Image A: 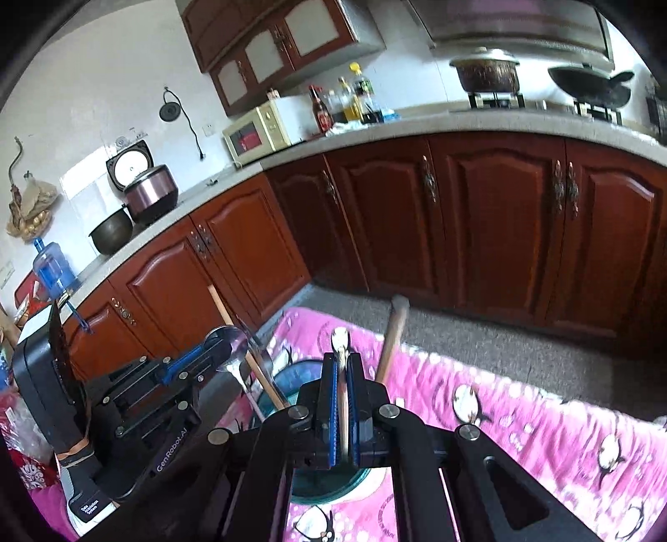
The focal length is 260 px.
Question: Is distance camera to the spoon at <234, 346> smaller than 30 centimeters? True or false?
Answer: True

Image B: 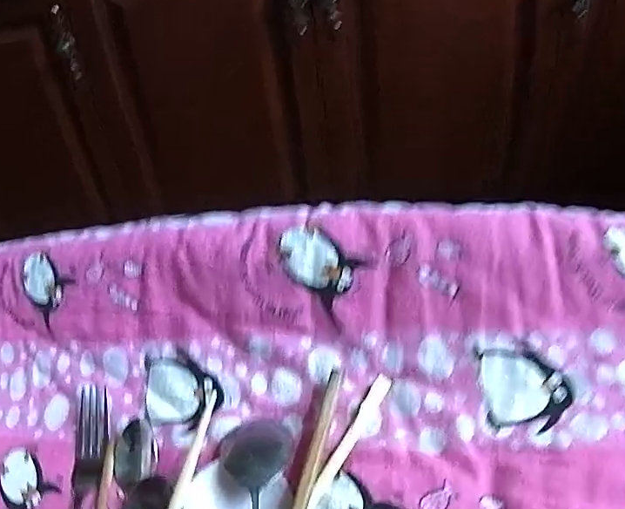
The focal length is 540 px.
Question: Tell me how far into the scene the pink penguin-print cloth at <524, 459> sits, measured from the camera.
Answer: Roughly 23.8 centimeters

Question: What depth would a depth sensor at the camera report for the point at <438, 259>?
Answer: Roughly 29.9 centimeters

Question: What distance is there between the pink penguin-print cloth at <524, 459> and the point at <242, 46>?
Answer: Roughly 79.6 centimeters

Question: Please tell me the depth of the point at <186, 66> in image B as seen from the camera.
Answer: Roughly 87.7 centimeters

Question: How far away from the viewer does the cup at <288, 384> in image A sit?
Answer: Roughly 22.1 centimeters

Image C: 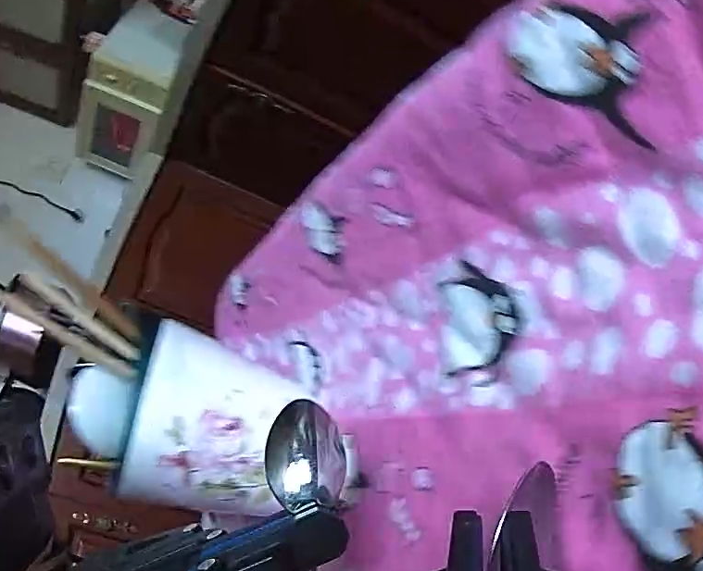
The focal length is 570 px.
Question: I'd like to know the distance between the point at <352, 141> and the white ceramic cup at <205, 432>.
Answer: Roughly 100.2 centimeters

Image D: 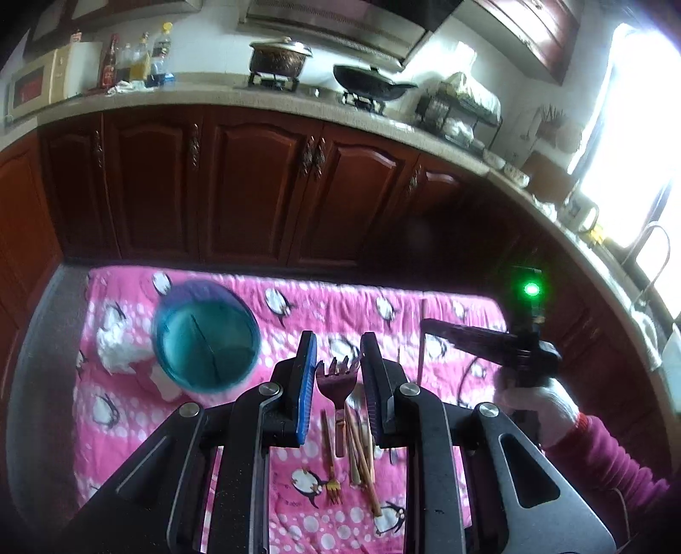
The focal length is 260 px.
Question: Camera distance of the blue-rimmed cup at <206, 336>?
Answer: Roughly 29.0 centimeters

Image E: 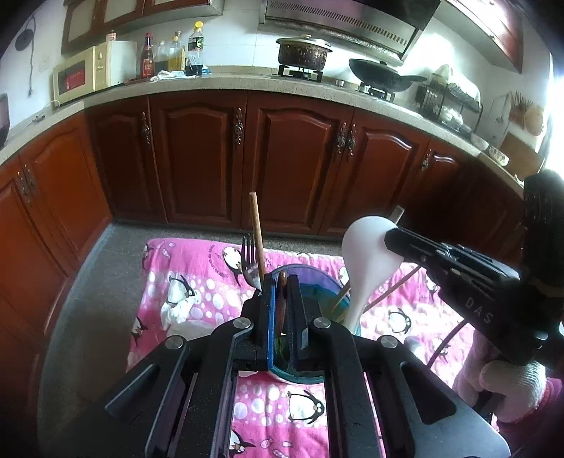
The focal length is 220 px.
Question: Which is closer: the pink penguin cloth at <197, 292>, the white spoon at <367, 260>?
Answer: The white spoon

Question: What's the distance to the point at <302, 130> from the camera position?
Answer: Roughly 76.7 centimeters

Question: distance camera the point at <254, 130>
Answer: Roughly 76.5 centimeters

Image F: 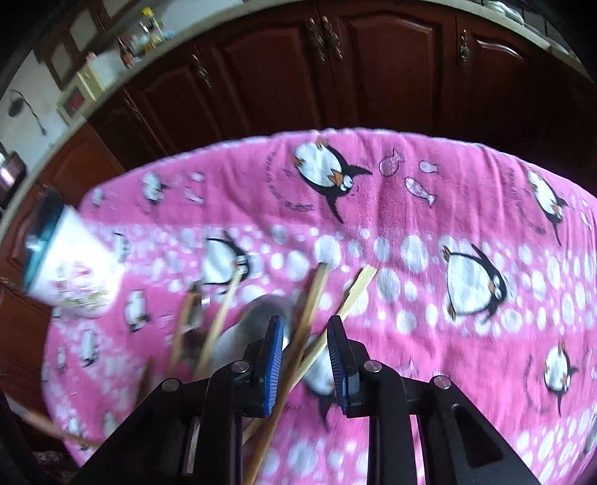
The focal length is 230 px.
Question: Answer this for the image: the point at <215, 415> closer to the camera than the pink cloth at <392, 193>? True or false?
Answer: True

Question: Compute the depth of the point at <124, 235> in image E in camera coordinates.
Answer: Roughly 104.2 centimeters

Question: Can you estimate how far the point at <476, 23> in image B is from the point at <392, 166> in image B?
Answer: Roughly 31.3 centimeters

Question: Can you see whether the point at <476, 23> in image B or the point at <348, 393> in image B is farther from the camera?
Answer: The point at <476, 23> in image B

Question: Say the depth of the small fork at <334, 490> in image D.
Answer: Roughly 25.9 centimeters

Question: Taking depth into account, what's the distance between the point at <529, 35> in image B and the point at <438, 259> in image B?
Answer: Roughly 68.6 centimeters

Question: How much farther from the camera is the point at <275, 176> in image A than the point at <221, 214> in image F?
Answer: 90.1 centimeters

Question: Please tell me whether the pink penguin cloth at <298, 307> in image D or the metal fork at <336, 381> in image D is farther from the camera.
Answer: The pink penguin cloth

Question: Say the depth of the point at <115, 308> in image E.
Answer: Roughly 73.5 centimeters

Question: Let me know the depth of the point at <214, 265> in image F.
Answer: Roughly 18.6 centimeters

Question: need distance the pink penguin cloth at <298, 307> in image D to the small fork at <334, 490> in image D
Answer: Roughly 28.5 centimeters

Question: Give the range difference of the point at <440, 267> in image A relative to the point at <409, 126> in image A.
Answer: Roughly 30.7 centimeters

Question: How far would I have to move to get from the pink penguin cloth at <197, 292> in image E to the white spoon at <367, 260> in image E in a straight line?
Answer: Roughly 24.8 centimeters

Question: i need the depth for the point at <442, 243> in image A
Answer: Roughly 82.5 centimeters

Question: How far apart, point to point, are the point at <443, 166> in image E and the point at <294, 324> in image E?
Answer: Roughly 117.5 centimeters

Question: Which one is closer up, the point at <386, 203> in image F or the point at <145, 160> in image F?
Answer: The point at <386, 203> in image F

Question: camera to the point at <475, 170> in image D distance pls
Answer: Roughly 100.1 centimeters

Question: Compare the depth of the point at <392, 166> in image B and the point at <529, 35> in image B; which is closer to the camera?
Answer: The point at <529, 35> in image B

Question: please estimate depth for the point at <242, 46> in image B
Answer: Roughly 85.2 centimeters

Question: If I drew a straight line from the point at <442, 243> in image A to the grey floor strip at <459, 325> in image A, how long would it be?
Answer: Roughly 39.3 centimeters

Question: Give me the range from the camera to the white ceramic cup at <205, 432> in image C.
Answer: Roughly 31.1 centimeters

